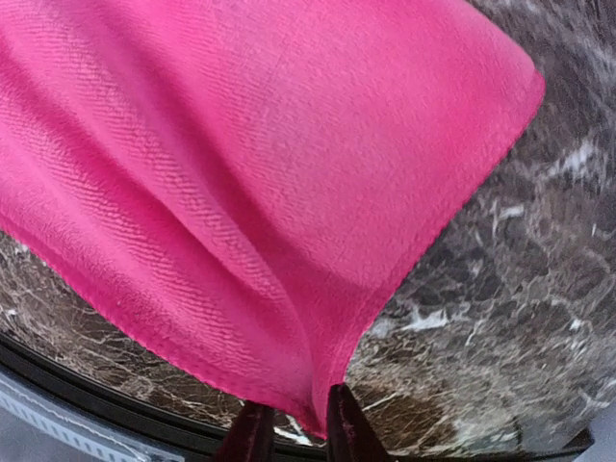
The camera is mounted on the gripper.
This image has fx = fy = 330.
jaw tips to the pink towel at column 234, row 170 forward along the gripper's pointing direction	1.1 inches
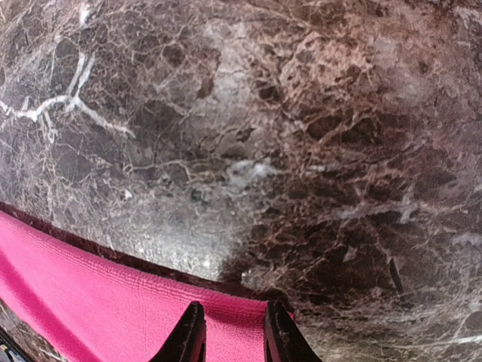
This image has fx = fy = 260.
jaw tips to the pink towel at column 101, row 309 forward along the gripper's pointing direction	0.8 inches
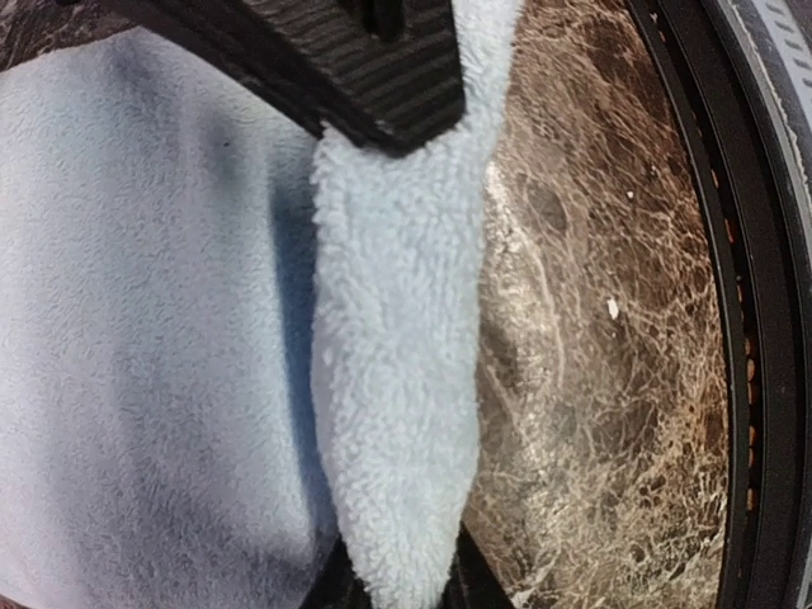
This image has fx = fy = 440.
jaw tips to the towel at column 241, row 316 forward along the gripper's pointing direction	0.7 inches
